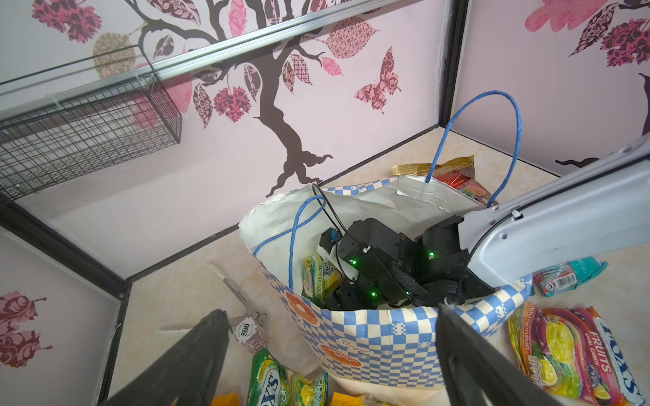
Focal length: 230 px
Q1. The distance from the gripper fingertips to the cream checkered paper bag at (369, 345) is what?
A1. 5.1 in

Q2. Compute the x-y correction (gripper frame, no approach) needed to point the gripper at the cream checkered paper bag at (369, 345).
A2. right 1.4 in, down 4.4 in

